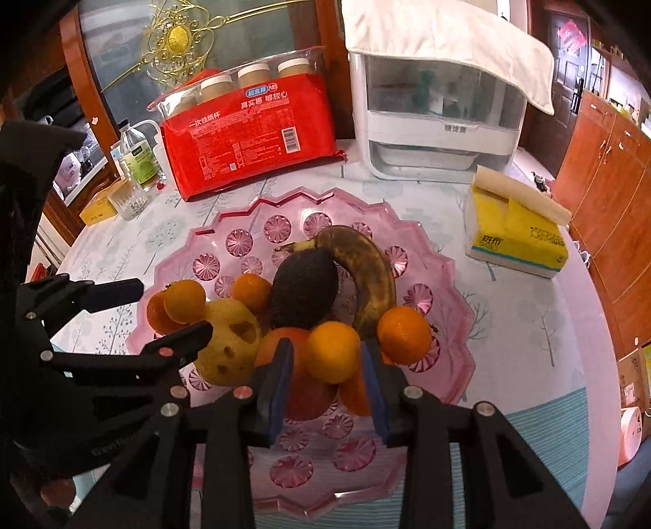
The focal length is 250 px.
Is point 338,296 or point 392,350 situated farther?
point 338,296

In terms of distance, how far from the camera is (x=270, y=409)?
0.071 m

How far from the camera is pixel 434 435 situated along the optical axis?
2.19 inches

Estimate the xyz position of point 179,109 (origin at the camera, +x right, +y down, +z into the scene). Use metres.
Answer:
(-0.241, -0.279, 0.283)

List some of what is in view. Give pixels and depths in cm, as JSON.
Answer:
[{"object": "red apple", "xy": [301, 383], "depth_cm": 14.2}]

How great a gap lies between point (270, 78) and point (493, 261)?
41.7 centimetres

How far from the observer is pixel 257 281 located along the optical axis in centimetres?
21.6

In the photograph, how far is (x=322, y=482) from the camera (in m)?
0.112

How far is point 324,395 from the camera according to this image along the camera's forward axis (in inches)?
5.67

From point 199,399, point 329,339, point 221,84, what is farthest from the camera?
point 221,84

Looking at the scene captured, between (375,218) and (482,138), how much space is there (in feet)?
0.716

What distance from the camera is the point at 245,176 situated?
370 mm

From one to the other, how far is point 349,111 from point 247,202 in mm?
269

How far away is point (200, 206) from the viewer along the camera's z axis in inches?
14.98

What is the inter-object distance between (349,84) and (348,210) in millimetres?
324

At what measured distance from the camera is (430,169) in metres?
0.332

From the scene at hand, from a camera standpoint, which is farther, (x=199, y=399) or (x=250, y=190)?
(x=250, y=190)

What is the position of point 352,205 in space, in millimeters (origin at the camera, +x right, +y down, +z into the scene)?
(26, -72, 231)
